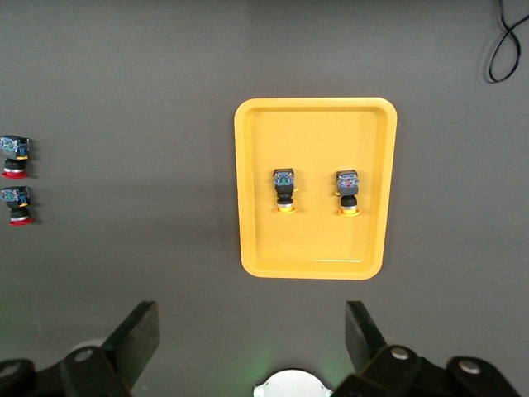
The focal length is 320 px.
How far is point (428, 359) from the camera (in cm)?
68.4
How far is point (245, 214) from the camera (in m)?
0.589
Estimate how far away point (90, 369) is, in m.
0.097
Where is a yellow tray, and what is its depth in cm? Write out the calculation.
Location: (318, 136)
Edge pixels: (315, 98), (315, 278)
Span in pixels = 278 - 98 = 180 px
Real span: about 33.3 cm
Distance = focal length * real span / span in pixels = 320 * 33.3 / 180 = 59.2 cm
